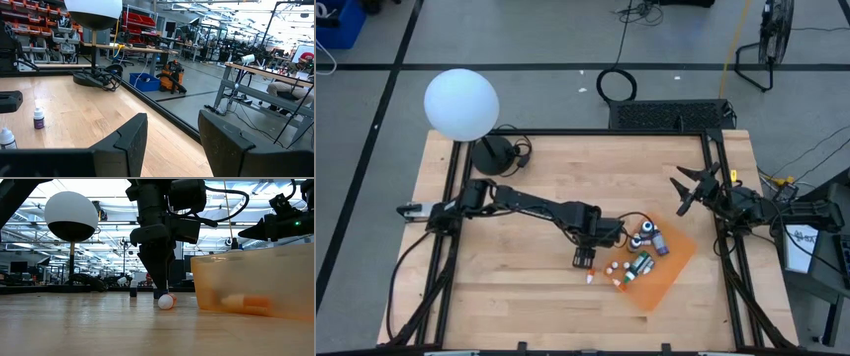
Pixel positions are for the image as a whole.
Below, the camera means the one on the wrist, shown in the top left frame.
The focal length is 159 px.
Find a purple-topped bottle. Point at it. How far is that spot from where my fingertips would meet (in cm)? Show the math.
Where the fingertips would meet: at (172, 116), depth ≈ 10.9 cm
Purple-topped bottle: at (38, 118), depth ≈ 32.9 cm
Ahead = object depth − fingertip depth = 32.9 − 10.9 = 22.0 cm
Right of the fingertips ≈ -25.9 cm
Down from the fingertips ≈ 4.2 cm
Total distance = √(ahead² + right² + down²) = √(22.0² + (-25.9)² + 4.2²) = 34.2 cm
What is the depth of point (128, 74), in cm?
333.4
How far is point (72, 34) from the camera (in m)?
2.013
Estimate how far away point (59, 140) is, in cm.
31.7
